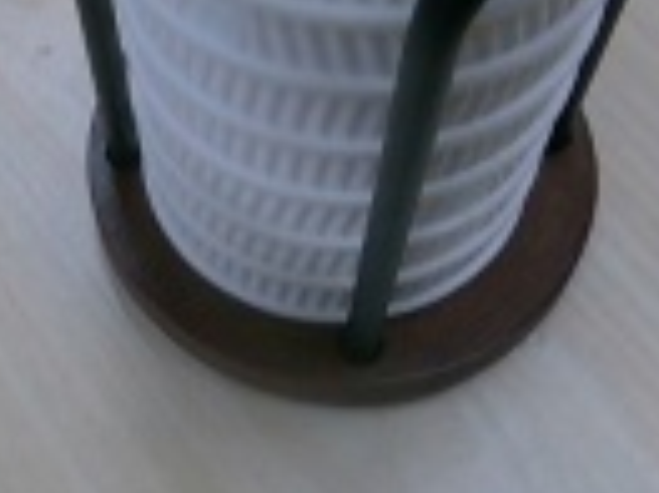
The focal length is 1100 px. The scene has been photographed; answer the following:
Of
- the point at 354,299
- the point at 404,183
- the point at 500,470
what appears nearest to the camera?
the point at 404,183

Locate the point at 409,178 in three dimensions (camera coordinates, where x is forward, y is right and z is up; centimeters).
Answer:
(15.0, 1.0, 0.9)

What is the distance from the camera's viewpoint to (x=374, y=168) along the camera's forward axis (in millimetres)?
165

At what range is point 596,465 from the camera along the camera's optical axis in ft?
0.72

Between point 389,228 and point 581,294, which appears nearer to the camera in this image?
point 389,228

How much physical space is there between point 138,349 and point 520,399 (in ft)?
0.25

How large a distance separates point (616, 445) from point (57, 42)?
152 mm

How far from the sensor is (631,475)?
0.22m

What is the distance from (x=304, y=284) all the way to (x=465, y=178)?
0.133 feet

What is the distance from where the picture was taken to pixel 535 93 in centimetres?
16.6

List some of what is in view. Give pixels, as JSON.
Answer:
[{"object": "wire holder", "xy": [445, 27]}]

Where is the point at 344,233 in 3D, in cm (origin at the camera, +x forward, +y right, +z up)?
(18.3, 0.2, 0.2)

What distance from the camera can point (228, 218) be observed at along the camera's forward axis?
0.19m

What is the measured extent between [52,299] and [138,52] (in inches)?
2.91

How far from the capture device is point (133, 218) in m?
0.22

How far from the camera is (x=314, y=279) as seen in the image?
19.8 cm

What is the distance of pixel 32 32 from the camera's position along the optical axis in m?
0.26

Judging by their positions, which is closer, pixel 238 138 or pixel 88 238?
pixel 238 138
